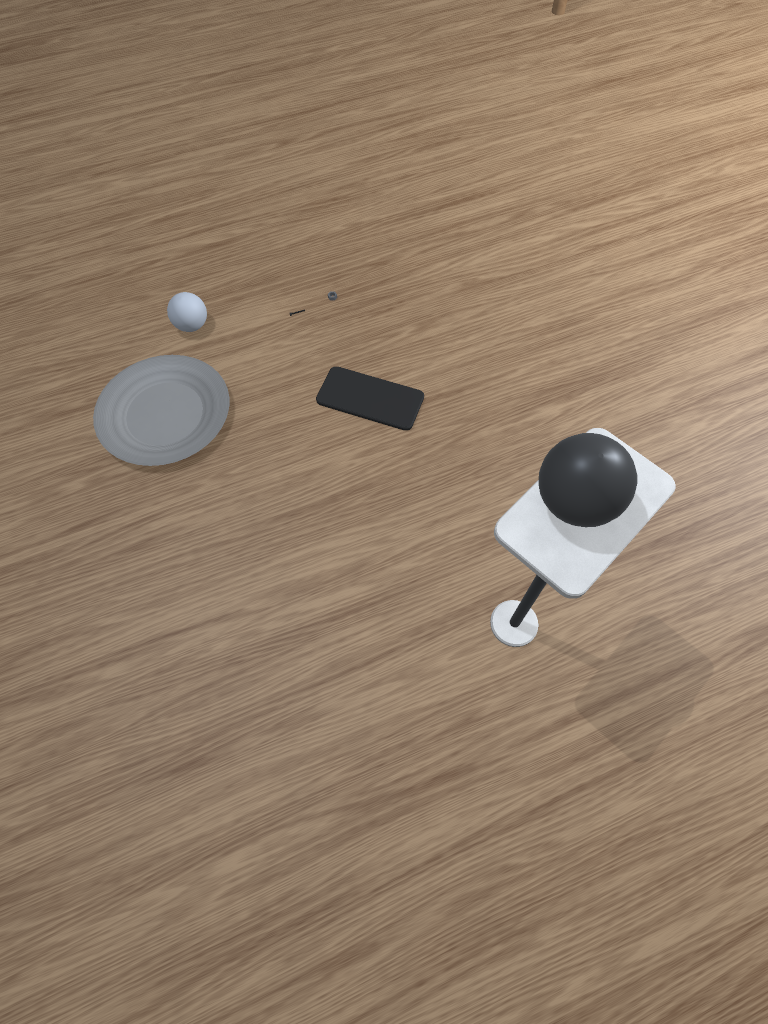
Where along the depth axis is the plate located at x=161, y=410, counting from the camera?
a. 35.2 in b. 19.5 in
a
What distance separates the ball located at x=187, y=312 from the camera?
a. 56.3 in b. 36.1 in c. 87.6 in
b
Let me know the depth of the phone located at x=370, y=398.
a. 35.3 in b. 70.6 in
a
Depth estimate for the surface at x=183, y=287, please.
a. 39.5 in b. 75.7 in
a
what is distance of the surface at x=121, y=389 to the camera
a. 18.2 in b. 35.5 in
b
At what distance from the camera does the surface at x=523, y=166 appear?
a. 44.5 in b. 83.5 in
a
